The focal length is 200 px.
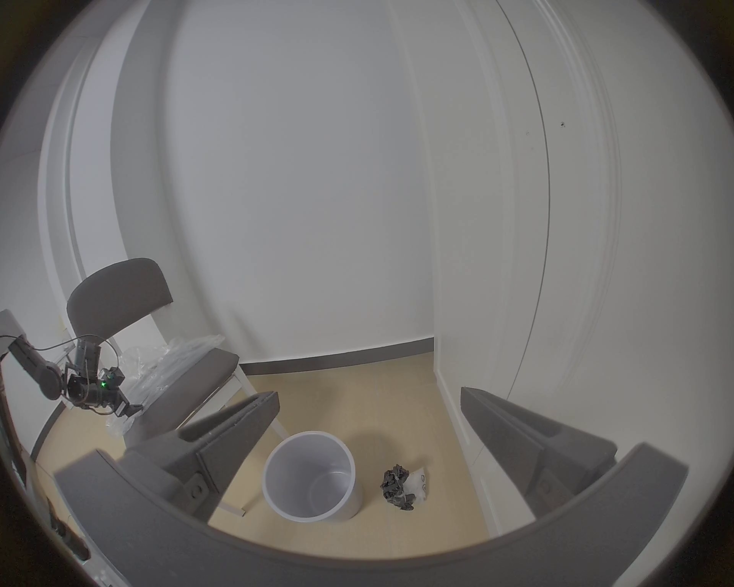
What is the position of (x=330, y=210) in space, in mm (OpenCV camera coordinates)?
(-141, -307, 684)

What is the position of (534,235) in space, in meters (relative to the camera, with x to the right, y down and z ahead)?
(0.180, -0.063, 0.169)

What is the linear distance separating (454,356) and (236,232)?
896 millimetres

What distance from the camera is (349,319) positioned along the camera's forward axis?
87.2cm

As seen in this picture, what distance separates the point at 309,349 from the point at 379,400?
41.3 cm

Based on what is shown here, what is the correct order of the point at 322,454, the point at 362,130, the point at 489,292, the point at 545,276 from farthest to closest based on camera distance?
the point at 362,130
the point at 322,454
the point at 489,292
the point at 545,276

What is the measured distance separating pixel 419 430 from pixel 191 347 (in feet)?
2.646

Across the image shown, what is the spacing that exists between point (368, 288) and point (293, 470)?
2.251ft

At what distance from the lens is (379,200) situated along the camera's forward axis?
67.6 cm

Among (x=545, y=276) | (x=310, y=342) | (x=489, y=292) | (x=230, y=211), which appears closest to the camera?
(x=545, y=276)

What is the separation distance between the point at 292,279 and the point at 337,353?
1.382 feet

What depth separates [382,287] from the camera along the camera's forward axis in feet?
2.682

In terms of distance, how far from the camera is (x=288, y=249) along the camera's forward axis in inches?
28.91

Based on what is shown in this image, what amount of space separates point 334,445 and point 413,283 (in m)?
0.643

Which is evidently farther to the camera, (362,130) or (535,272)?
(362,130)

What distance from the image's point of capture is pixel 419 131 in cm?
39.9

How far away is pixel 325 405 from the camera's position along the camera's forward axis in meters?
0.780

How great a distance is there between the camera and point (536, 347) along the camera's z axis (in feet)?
0.617

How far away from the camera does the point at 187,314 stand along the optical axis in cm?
70.9

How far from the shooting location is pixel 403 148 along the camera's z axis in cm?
59.7

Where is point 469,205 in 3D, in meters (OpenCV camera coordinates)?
(0.170, -0.149, 0.293)

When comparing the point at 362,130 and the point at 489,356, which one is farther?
the point at 362,130

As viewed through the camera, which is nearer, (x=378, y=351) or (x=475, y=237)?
(x=475, y=237)
